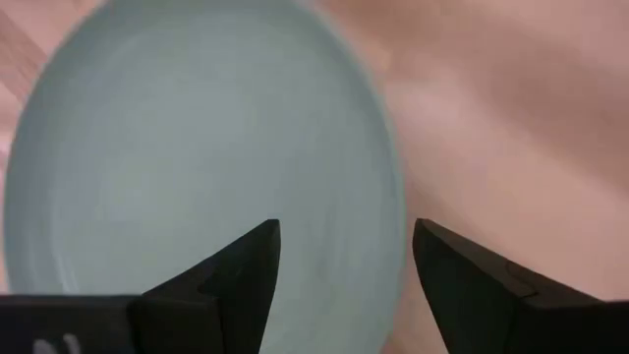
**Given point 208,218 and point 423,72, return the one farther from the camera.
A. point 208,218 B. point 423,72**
A.

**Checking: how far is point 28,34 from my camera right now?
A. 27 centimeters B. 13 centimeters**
A.

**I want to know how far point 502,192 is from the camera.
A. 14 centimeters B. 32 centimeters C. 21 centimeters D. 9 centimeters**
A.

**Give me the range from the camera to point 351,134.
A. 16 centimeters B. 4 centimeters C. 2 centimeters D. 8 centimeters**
A.

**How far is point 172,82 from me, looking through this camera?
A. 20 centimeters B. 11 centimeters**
A.

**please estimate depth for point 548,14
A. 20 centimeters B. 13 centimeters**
B.

